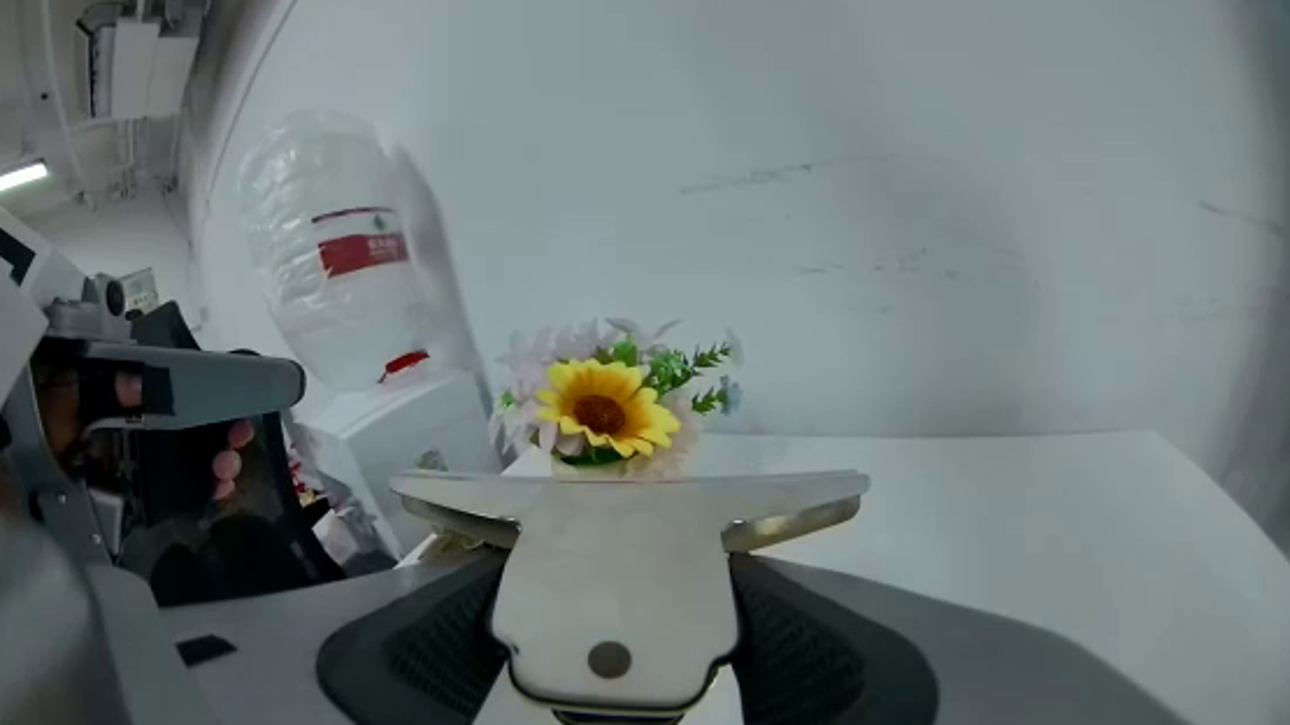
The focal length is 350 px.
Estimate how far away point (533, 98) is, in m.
0.423
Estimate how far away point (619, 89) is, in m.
0.377
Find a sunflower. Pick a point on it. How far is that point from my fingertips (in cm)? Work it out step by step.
Where the fingertips would meet: at (599, 548), depth ~ 10.7 cm
Sunflower: at (603, 405), depth ~ 23.6 cm
Forward = object depth - fingertip depth = 23.6 - 10.7 = 12.9 cm
Right of the fingertips ~ -0.5 cm
Down from the fingertips ~ -3.8 cm
Straight-line distance = sqrt(forward**2 + right**2 + down**2) = sqrt(12.9**2 + (-0.5)**2 + (-3.8)**2) = 13.5 cm
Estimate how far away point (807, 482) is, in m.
0.104
